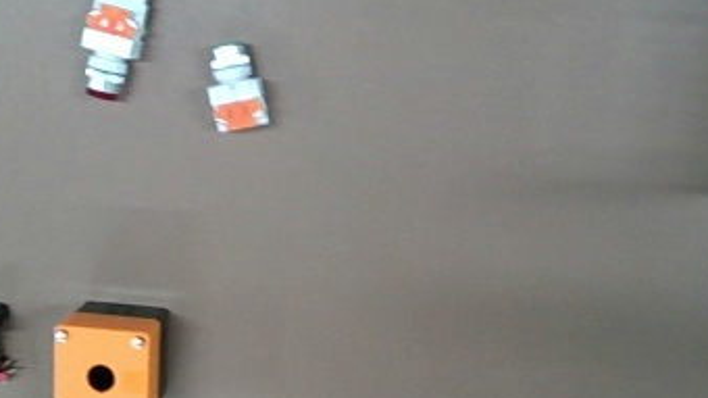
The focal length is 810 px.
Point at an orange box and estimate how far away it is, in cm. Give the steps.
Location: (105, 344)
Edges: (56, 359), (161, 370)
Span in pixels = sqrt((161 - 56)**2 + (370 - 359)**2) = 106 px
Physical span ~ 7.8 cm
Depth = focal length * physical span / span in pixels = 810 * 7.8 / 106 = 59.6 cm
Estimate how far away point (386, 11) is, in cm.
59.7
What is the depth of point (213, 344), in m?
0.651
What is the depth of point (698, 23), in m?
0.582
